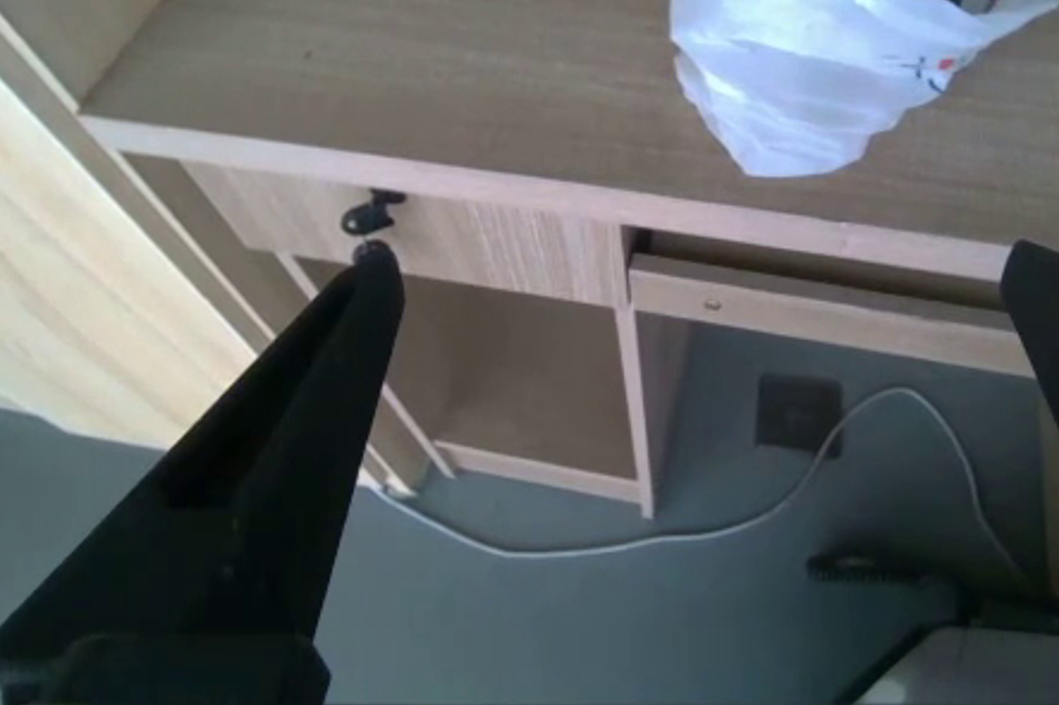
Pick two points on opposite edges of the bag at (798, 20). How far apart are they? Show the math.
Actual size ≈ 16.3 cm
Edges: (672, 20), (1029, 20)
Apparent size = 1029 − 672 = 357 px
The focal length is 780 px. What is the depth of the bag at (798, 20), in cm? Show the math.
Depth = focal length × actual size / apparent size = 780 × 16.3 / 357 = 35.6 cm
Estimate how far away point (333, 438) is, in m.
0.10
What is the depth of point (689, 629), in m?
0.95
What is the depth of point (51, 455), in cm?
115.4
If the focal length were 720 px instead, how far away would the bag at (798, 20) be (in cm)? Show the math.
Depth = focal length × actual size / apparent size = 720 × 16.3 / 357 = 32.9 cm
